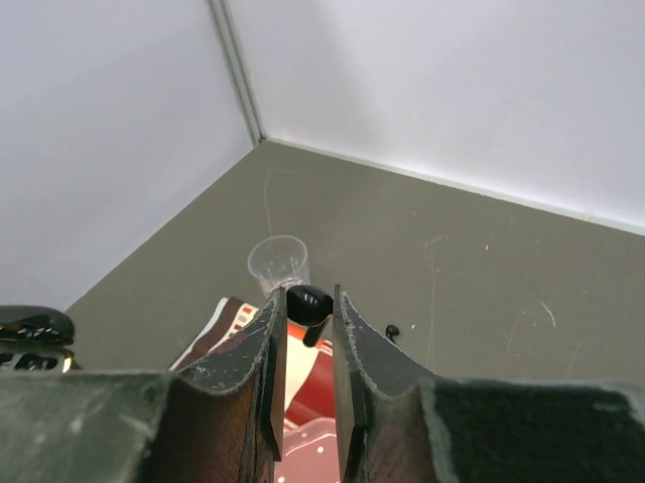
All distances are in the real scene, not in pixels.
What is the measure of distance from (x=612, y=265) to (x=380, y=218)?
35.2 cm

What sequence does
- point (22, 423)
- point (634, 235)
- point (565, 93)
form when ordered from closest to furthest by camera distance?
1. point (22, 423)
2. point (565, 93)
3. point (634, 235)

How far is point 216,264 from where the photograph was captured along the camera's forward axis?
0.680 m

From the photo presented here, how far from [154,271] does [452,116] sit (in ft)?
1.906

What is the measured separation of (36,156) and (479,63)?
0.690m

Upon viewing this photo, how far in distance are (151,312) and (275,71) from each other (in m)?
0.542

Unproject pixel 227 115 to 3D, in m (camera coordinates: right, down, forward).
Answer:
(-0.214, -0.293, 0.888)

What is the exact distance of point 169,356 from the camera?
22.25 inches

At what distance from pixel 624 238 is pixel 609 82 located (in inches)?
9.19

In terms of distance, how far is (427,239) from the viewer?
64.8 cm

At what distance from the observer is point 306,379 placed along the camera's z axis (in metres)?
0.094

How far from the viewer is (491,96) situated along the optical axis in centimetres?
61.3

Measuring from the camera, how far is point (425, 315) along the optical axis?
55.1 centimetres

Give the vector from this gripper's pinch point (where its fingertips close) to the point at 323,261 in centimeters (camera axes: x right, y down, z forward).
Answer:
(0.5, 0.7, 49.9)

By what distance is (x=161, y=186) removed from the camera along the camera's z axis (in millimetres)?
802

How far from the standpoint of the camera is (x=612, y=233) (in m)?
0.602

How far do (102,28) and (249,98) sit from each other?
338mm

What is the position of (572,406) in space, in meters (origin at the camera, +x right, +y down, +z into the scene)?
(0.021, 0.014, 0.033)

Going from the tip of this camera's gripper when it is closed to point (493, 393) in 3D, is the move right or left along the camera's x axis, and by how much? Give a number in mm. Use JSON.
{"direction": "right", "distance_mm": 18}

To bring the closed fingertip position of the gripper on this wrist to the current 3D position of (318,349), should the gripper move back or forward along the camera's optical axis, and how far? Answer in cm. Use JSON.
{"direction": "back", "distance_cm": 6.0}

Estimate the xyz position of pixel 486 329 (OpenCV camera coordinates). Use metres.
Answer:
(0.218, 0.113, 0.522)

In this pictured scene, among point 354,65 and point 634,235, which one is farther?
point 354,65

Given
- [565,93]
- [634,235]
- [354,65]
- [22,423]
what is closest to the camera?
[22,423]

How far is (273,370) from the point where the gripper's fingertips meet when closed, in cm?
7.3

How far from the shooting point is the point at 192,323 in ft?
1.969

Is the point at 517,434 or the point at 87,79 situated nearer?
the point at 517,434

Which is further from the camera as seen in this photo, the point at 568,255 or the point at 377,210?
the point at 377,210
